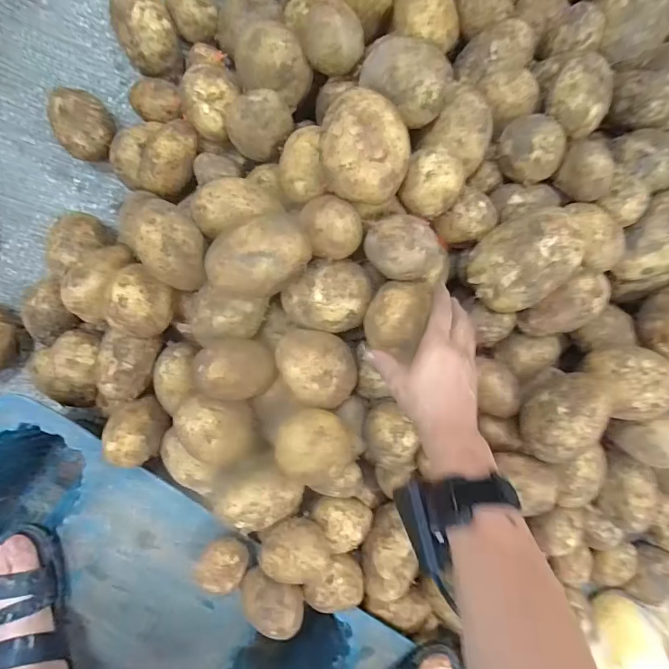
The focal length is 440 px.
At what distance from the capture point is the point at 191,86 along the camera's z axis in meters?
0.517

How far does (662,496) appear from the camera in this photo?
652mm

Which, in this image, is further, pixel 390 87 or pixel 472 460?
pixel 390 87

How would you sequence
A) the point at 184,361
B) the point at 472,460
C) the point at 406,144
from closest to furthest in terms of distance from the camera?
the point at 472,460 → the point at 406,144 → the point at 184,361

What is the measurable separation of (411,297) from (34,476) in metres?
0.616

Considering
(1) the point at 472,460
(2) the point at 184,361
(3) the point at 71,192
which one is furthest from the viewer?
(3) the point at 71,192

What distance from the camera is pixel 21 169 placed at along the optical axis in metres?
0.610

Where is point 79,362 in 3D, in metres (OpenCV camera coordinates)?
(-0.316, 0.034, 0.538)

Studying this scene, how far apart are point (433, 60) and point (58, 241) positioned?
47.5 centimetres

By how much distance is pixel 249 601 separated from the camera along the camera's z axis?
0.486 metres

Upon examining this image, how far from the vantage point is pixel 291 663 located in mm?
681

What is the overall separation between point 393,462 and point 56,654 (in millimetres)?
466

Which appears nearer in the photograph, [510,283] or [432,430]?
[432,430]

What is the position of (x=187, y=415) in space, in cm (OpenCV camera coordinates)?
(-15.3, 8.5, 45.4)

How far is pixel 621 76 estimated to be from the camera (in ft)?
1.732

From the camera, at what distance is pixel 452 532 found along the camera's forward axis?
303 mm

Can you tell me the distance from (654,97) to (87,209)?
0.739 meters

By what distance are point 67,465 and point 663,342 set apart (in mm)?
820

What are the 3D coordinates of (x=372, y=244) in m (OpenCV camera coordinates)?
(0.039, -0.091, 0.442)

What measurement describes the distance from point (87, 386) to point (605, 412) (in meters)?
0.599

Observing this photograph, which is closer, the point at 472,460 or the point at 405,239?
the point at 472,460

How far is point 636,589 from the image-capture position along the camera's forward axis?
710 mm

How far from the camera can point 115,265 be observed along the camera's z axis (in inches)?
20.09
